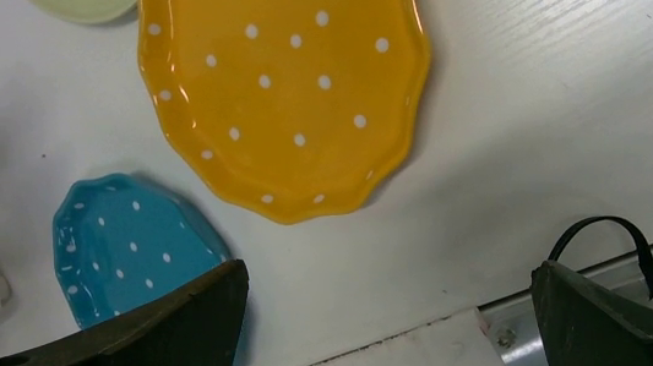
**Question:** tcp to the orange dotted plate located at [283, 43] along the approach axis, how far
Measure in millimeters. Digits only.
**Answer:** 168

**Question:** How much left-right adjustment before the fingers are lined up with the orange dotted plate located at [283, 43] (millimeters)? Digits only. Positive means right.
**Answer:** -61

